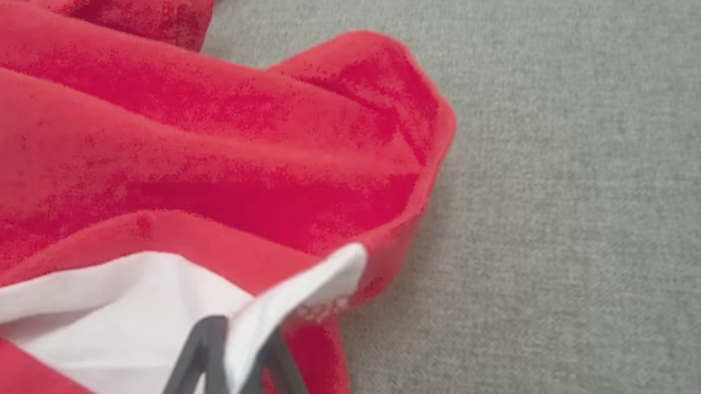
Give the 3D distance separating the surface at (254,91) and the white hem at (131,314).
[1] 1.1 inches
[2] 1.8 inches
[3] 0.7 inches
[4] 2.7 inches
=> 4
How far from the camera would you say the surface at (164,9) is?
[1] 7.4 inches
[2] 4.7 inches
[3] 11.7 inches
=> 1
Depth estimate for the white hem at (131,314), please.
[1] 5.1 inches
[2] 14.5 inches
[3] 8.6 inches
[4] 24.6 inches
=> 1
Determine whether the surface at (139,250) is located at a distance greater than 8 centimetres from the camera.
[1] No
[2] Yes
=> 2
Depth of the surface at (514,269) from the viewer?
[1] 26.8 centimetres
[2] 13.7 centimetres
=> 2
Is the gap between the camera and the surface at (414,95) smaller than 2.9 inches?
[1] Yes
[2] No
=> 2
